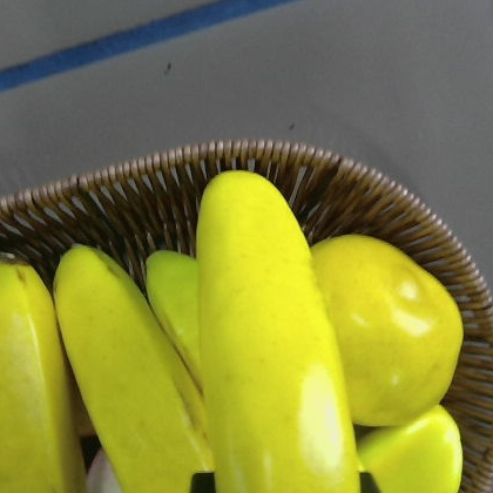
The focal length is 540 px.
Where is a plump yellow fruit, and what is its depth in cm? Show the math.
Location: (393, 315)
Opposite edges: (374, 238), (418, 415)
Size in pixels = √((418 − 374)² + (415 − 238)²) = 182 px
True size ≈ 6.9 cm
Depth = focal length × true size ÷ size in pixels = 540 × 6.9 ÷ 182 = 20.5 cm
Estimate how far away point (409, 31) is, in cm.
25.4
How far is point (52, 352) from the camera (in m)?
0.20
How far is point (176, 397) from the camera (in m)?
0.19
